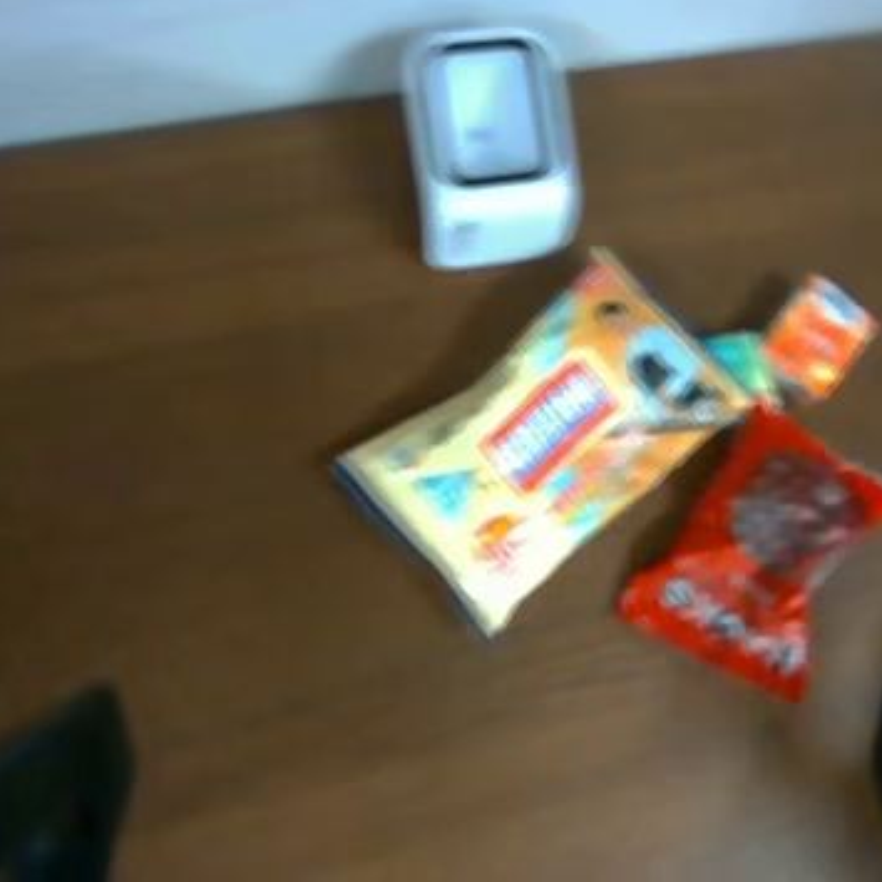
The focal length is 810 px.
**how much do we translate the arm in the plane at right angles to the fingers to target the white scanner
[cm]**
left by 1.1 centimetres and up by 1.5 centimetres

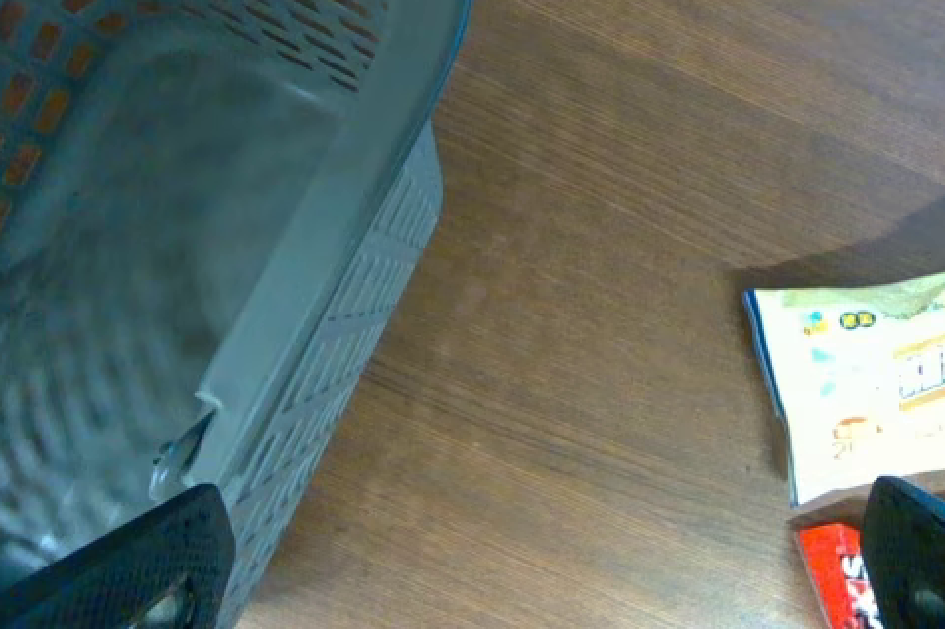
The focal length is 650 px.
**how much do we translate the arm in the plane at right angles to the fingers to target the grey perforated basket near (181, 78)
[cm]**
left by 23.4 centimetres and up by 1.5 centimetres

